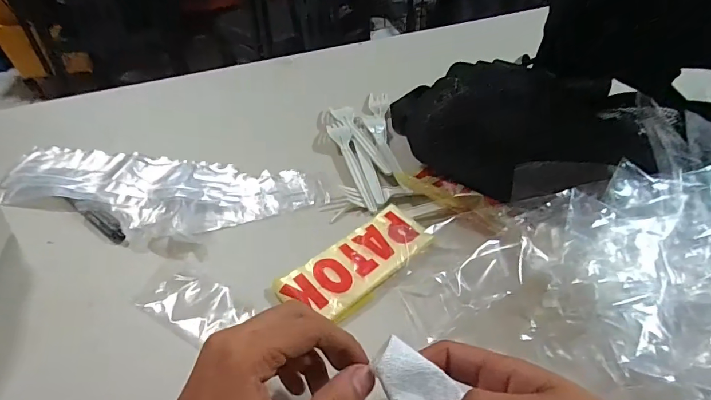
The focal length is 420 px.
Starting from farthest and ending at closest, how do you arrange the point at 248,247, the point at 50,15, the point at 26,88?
the point at 26,88
the point at 50,15
the point at 248,247

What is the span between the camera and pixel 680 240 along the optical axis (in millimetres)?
280

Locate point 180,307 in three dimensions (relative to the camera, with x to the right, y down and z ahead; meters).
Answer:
(-0.134, 0.082, 0.318)

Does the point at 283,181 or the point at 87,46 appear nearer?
the point at 283,181

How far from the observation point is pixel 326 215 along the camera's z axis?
1.278 ft

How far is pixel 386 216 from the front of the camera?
0.368 metres

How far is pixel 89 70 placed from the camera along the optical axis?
5.538 feet

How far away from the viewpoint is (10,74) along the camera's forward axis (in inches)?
87.08

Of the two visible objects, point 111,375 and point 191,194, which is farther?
point 191,194

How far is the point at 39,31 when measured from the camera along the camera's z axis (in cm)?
151.6

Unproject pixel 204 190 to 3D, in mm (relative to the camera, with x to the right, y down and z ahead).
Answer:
(-148, -9, 407)

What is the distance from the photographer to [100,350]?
296 mm

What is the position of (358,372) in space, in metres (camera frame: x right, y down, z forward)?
(0.002, 0.089, 0.216)

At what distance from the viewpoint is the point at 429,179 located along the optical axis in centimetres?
39.1

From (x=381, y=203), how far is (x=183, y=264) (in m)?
0.181

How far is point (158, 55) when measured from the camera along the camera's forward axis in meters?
1.837

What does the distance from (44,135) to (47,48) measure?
1458 millimetres

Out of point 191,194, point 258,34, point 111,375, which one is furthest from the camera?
point 258,34

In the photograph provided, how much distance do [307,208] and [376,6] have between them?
1529mm

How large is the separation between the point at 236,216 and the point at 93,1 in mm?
1541

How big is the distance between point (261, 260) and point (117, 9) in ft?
5.227

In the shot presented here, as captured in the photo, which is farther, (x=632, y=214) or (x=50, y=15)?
(x=50, y=15)

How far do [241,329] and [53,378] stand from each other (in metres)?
0.160
